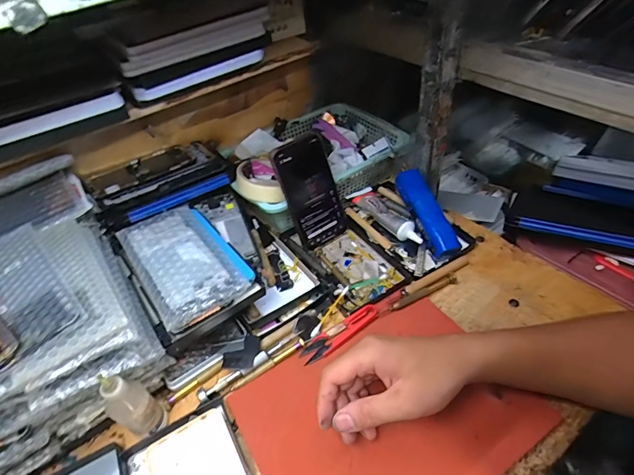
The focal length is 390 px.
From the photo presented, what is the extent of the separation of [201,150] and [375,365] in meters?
0.397

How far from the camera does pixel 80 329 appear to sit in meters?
0.322

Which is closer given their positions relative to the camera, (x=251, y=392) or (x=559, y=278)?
(x=251, y=392)

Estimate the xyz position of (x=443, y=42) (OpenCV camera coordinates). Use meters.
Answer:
(0.137, -0.211, 0.420)

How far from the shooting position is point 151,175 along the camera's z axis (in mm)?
507

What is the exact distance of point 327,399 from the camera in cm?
33.1

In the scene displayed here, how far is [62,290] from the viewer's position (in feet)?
1.129

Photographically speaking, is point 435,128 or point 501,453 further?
point 435,128

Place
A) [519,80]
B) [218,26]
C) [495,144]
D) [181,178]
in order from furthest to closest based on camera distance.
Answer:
[495,144], [181,178], [218,26], [519,80]

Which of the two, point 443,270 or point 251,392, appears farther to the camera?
point 443,270

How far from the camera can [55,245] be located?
393 millimetres

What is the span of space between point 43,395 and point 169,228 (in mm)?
209

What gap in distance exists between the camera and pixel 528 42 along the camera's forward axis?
41.1 cm

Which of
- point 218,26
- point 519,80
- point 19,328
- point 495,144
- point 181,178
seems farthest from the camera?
point 495,144

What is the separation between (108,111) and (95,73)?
0.143ft

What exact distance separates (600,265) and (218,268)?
1.595 ft

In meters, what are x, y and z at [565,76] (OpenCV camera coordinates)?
(0.235, -0.152, 0.368)

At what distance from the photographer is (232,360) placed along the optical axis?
16.60 inches

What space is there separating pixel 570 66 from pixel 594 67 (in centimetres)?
2.0

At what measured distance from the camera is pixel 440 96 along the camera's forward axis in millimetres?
459

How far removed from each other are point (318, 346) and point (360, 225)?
0.625ft

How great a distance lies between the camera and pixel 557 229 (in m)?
0.503

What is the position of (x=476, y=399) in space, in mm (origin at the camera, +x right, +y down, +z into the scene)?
(152, 154, 370)
